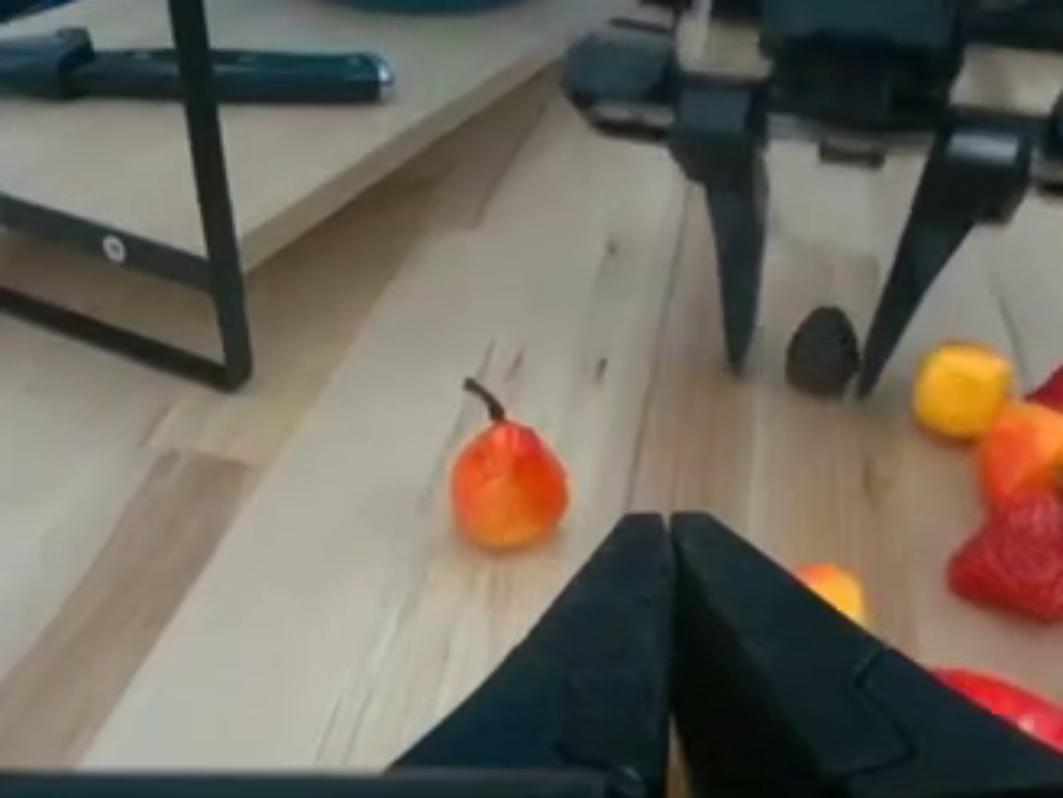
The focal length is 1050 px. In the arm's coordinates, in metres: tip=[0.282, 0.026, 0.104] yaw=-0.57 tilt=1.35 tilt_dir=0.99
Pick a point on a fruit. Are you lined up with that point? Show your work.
Fruit: at (508, 495)
Going straight down, the gripper lands: below the image
Offset right in the image: about -0.025 m
Offset up in the image: about 0.123 m
Image right, in the arm's axes = (cos(yaw), sin(yaw)) = (cos(-0.57), sin(-0.57)) = (0.842, -0.540)
Image up, in the arm's axes = (-sin(yaw), cos(yaw)) = (0.540, 0.842)
Move = offset right * image right + offset up * image up = -0.025 * (0.842, -0.540) + 0.123 * (0.540, 0.842) = (0.045, 0.117) m
New position = tip + move = (0.282, 0.026) + (0.045, 0.117) = (0.327, 0.143) m
Distance to move = sqrt(0.045^2 + 0.117^2) = 0.125 m
Lined up (within 0.02 m)? 0.125 >= 0.02, so no
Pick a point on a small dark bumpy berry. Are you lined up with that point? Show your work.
Small dark bumpy berry: at (825, 337)
Going straight down, the gripper lands: below the image
Offset right in the image: about 0.070 m
Offset up in the image: about 0.204 m
Image right, in the arm's axes = (cos(yaw), sin(yaw)) = (cos(-0.57), sin(-0.57)) = (0.842, -0.540)
Image up, in the arm's axes = (-sin(yaw), cos(yaw)) = (0.540, 0.842)
Move = offset right * image right + offset up * image up = 0.070 * (0.842, -0.540) + 0.204 * (0.540, 0.842) = (0.169, 0.134) m
New position = tip + move = (0.282, 0.026) + (0.169, 0.134) = (0.451, 0.160) m
Distance to move = sqrt(0.169^2 + 0.134^2) = 0.216 m
Lined up (within 0.02 m)? 0.216 >= 0.02, so no
